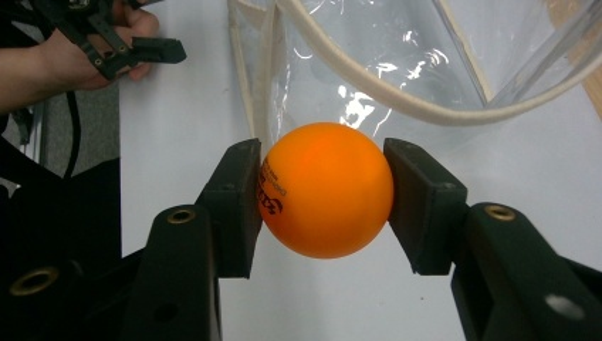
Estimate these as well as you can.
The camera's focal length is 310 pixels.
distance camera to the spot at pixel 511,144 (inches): 11.8
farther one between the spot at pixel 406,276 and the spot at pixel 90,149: spot at pixel 90,149
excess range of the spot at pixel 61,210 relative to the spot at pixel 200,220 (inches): 14.9
